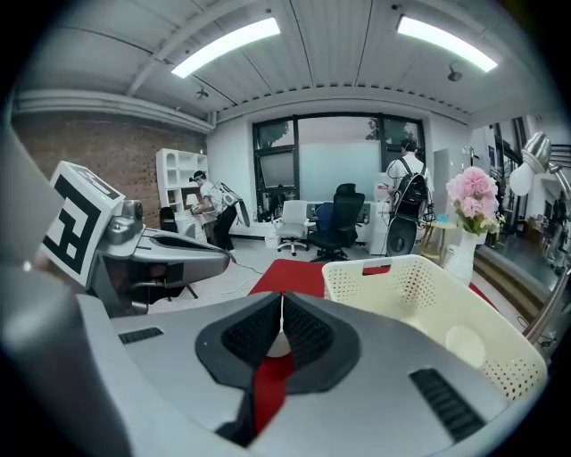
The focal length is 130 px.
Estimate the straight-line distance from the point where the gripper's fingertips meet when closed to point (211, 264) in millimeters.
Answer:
79

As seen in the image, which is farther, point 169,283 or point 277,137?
point 277,137

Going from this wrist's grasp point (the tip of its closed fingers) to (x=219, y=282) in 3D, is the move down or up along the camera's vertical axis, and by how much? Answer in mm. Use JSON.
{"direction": "down", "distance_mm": 662}

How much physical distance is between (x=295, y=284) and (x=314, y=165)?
2.577 meters

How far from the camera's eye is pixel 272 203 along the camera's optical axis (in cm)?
299.8

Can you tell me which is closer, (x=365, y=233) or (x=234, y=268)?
(x=234, y=268)

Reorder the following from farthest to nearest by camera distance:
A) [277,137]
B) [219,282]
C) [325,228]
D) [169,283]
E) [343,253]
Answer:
[277,137], [325,228], [343,253], [219,282], [169,283]

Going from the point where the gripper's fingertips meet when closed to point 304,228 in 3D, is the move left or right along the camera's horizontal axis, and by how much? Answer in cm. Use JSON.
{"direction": "right", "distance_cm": 32.0}

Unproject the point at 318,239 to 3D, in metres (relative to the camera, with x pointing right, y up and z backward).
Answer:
(0.413, -0.175, -1.659)

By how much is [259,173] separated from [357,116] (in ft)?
7.721

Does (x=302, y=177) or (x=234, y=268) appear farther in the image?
(x=302, y=177)

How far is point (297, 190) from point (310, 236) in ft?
4.110

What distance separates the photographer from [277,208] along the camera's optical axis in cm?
299.6

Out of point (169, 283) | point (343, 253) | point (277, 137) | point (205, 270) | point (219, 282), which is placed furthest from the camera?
point (277, 137)

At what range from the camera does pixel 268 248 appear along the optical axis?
2465 millimetres

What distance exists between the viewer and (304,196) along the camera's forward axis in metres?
2.731

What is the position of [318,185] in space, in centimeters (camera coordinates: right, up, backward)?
(65.8, 80.8, -259.2)

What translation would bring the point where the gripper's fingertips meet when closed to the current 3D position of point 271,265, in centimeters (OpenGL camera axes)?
(-4.9, -10.3, -40.8)

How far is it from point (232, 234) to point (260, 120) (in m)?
2.644

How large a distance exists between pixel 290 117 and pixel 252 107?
77.9 cm

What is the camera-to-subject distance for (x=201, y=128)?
7.135 feet

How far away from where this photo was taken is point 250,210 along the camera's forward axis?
2.793 meters

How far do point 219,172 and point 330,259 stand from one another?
2833 mm

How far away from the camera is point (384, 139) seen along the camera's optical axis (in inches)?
76.55

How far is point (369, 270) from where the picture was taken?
0.430 m

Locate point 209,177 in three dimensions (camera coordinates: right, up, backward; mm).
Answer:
(-1781, 1127, -2794)

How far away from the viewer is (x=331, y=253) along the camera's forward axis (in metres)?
1.809
